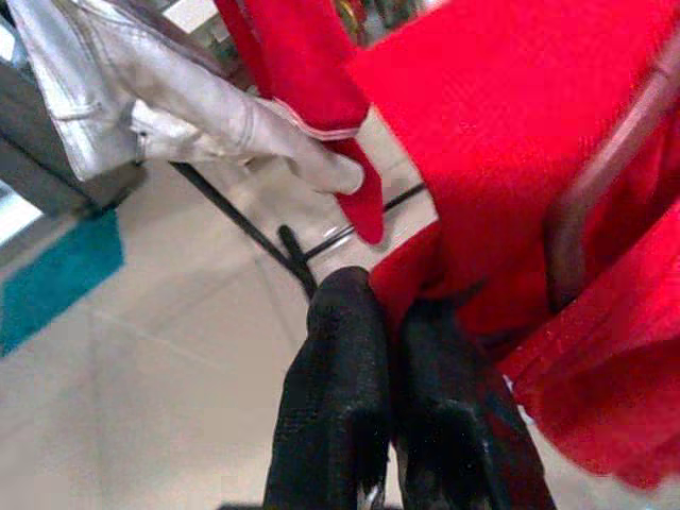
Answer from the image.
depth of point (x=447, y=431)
0.059 m
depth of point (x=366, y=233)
0.822 m
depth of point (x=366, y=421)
0.057 m
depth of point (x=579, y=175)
0.064 m
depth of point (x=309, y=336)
0.070 m
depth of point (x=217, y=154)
0.536 m
